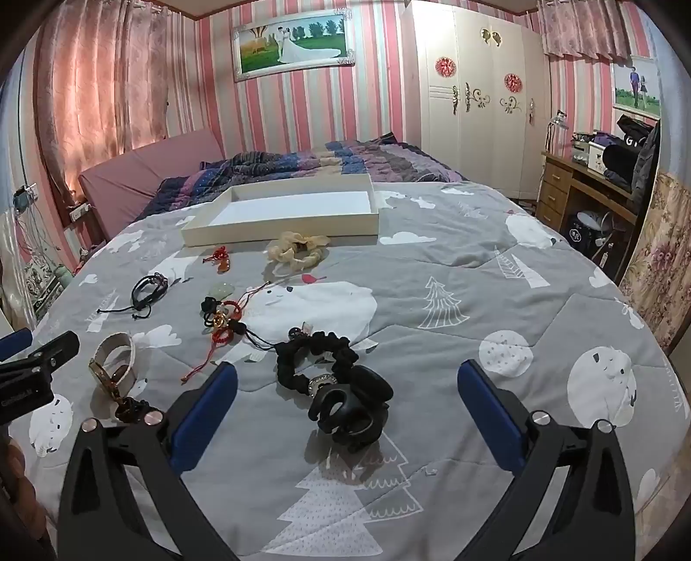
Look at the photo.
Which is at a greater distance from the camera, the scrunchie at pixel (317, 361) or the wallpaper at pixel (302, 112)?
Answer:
The wallpaper
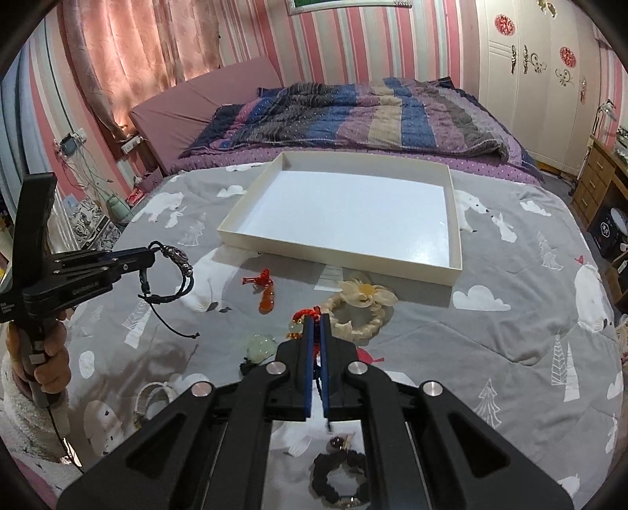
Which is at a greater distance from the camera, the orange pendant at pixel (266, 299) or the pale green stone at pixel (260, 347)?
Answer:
The orange pendant
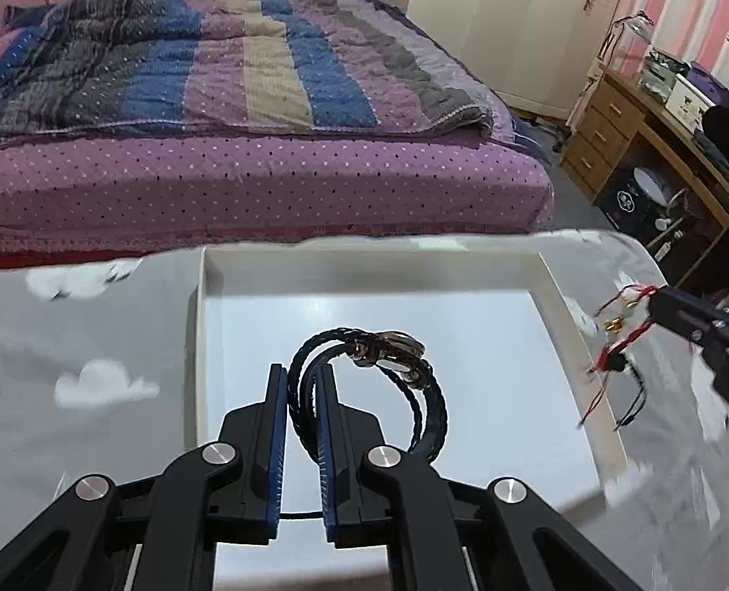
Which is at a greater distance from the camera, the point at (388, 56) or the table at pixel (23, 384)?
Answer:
The point at (388, 56)
